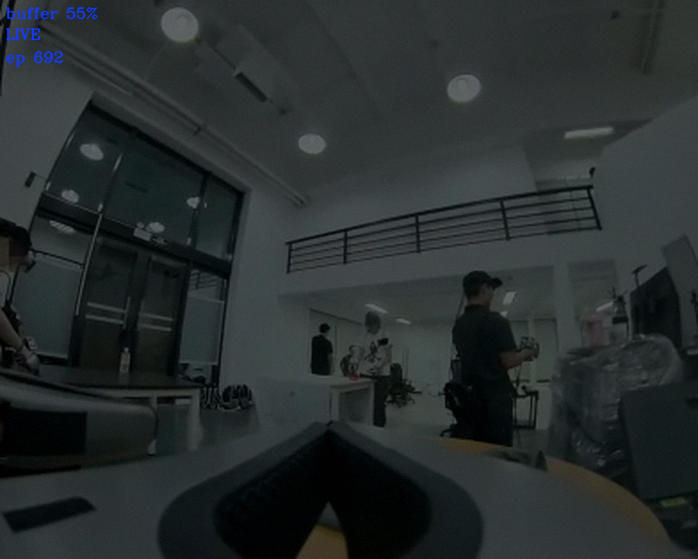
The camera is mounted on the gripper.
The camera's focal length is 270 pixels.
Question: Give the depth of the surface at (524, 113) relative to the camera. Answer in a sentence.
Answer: In camera coordinates, the surface at (524, 113) has a depth of 4.24 m.

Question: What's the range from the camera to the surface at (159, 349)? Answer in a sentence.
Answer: Looking through the camera, the surface at (159, 349) is about 3.71 m away.

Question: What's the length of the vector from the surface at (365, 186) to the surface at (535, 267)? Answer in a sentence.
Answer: The 3D distance between the surface at (365, 186) and the surface at (535, 267) comes to 3.74 m.

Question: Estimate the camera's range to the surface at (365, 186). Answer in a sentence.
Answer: Seen from the camera, the surface at (365, 186) lies at a depth of 5.81 m.

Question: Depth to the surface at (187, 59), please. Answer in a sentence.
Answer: Relative to the camera, the surface at (187, 59) sits at a depth of 3.31 m.

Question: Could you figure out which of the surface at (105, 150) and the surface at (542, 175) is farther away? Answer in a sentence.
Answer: Comparing the surface at (542, 175) and the surface at (105, 150), the more distant object is the surface at (542, 175).

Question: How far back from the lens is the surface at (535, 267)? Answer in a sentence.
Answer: The surface at (535, 267) lies at roughly 3.67 m from the camera.

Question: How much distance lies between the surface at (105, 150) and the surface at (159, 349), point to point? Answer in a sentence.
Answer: The surface at (159, 349) lies at a distance from the surface at (105, 150) of about 3.40 m.

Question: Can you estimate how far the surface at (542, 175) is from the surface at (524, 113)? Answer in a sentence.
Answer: The distance separating the surface at (524, 113) and the surface at (542, 175) is roughly 1.60 m.

